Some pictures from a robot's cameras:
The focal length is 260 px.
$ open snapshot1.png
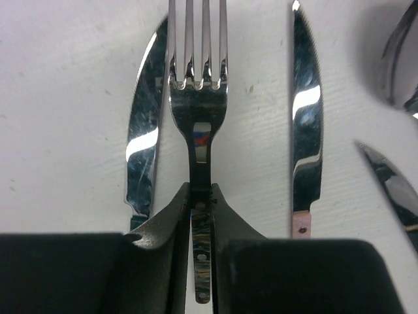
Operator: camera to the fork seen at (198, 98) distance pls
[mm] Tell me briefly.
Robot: 128 millimetres.
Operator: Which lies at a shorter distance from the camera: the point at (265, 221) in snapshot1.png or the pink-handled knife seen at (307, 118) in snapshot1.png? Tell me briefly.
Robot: The pink-handled knife seen at (307, 118) in snapshot1.png is closer to the camera.
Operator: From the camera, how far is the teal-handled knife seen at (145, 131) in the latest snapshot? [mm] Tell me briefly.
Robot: Roughly 145 millimetres.
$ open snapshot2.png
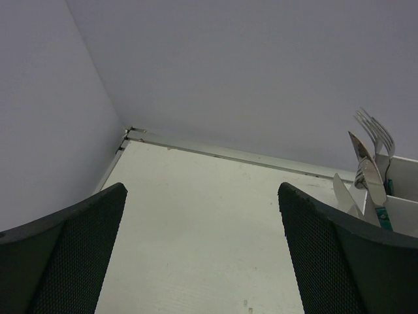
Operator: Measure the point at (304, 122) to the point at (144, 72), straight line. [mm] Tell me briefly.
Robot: Roughly 294 millimetres in a straight line.
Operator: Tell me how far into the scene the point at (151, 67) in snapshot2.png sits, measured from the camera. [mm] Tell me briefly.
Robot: Its depth is about 438 millimetres.
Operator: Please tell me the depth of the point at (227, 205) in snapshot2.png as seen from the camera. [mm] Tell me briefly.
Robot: I'd estimate 445 millimetres.
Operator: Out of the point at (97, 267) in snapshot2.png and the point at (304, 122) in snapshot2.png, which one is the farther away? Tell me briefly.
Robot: That's the point at (304, 122) in snapshot2.png.
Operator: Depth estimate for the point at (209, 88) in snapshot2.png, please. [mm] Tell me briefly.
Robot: I'd say 437 millimetres.
